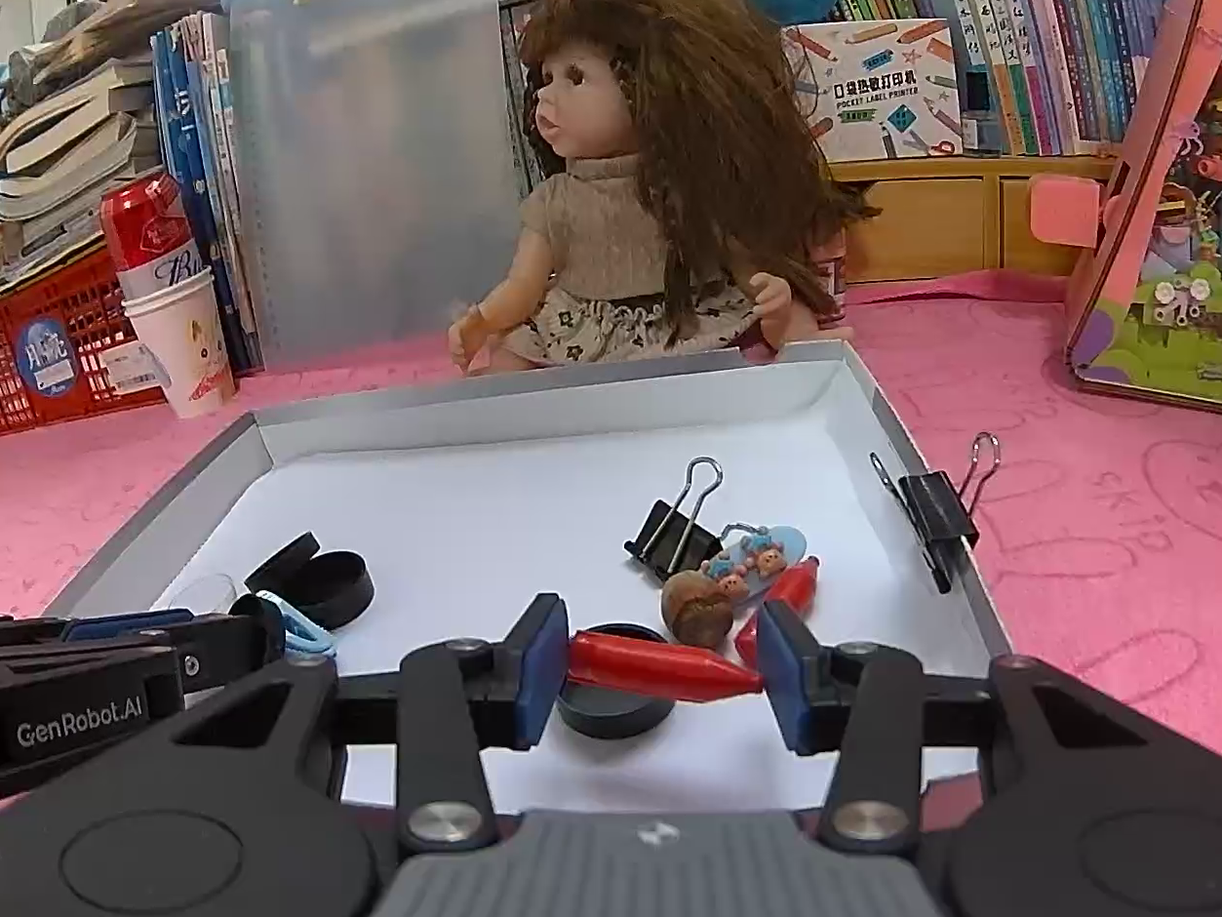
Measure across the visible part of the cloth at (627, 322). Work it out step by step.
Actual size ~ 13.6 cm
Endpoints: (522, 324), (756, 321)
Size in the image = sqrt((756 - 522)**2 + (324 - 321)**2) = 234 px
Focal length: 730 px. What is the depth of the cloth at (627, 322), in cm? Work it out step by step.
Distance = focal length * actual size / size in the image = 730 * 13.6 / 234 = 42.4 cm
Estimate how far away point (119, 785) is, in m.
0.05
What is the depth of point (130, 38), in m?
0.40
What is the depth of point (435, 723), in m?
0.07
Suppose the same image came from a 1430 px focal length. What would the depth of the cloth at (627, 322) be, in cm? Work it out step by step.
Distance = focal length * actual size / size in the image = 1430 * 13.6 / 234 = 83.1 cm
